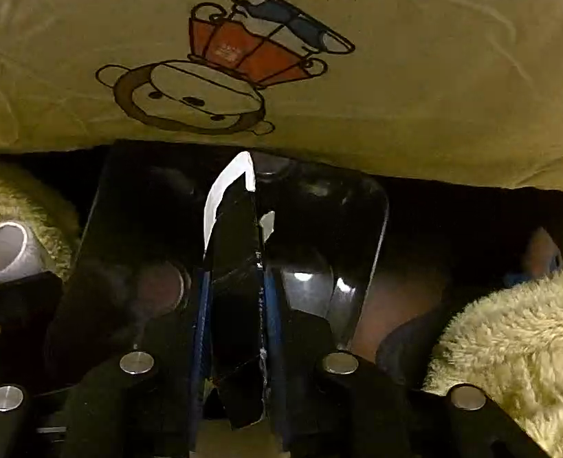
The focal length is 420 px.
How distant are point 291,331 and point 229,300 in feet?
0.078

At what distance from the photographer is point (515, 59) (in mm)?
115

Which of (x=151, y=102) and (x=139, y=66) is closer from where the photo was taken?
(x=139, y=66)

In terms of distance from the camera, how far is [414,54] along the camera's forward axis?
0.414ft

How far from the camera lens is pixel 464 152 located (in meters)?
0.189

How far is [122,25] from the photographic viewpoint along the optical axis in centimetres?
12.4

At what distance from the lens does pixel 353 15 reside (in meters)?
0.113

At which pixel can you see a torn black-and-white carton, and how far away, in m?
(235, 251), 0.123 m

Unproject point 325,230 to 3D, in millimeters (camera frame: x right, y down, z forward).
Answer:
(26, 1, 254)

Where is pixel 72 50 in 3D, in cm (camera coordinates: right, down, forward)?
(-7.9, -6.7, 13.7)

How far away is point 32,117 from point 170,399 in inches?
7.57

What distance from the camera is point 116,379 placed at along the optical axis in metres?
0.072

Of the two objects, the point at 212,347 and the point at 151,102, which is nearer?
the point at 212,347

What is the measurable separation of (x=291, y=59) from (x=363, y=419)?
117 mm

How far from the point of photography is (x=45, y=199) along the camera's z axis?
0.353m

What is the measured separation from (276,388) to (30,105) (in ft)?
0.618

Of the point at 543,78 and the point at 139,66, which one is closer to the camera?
the point at 543,78

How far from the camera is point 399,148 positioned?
0.659 ft
